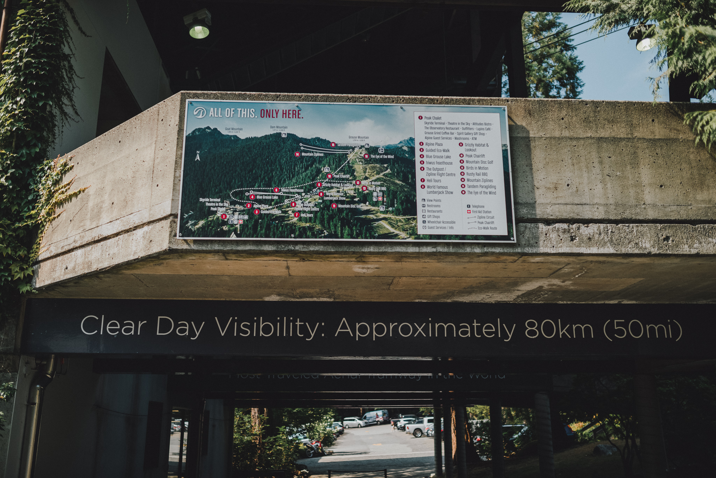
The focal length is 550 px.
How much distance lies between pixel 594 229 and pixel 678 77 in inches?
115

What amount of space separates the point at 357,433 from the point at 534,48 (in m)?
35.5

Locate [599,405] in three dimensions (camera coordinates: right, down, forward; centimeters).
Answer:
(562, 388, 1277)

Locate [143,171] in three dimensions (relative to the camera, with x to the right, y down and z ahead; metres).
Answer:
(-2.16, -0.69, 5.54)

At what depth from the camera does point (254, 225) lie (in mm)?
5191

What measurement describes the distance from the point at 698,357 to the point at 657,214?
259 centimetres

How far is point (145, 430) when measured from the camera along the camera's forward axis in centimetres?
1238

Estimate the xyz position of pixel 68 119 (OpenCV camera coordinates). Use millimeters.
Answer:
(-3968, -1643, 7512)

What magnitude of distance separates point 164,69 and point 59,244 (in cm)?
764

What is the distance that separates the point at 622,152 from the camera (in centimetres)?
559

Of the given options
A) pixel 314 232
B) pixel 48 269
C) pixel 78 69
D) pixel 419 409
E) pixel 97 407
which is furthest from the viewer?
pixel 419 409

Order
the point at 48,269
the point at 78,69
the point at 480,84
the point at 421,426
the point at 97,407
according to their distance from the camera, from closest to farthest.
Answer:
the point at 48,269 < the point at 78,69 < the point at 97,407 < the point at 480,84 < the point at 421,426

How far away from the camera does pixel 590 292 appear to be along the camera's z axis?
662cm

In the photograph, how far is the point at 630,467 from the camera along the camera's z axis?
13.5m

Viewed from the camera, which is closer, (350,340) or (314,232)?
(314,232)

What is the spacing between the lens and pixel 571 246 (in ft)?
17.4

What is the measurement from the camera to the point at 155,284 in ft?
20.4

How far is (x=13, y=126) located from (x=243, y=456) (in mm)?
14561

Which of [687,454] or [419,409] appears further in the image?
[419,409]

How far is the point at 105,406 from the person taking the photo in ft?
33.8

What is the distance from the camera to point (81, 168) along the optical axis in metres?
6.19

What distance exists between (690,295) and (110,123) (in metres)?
10.5
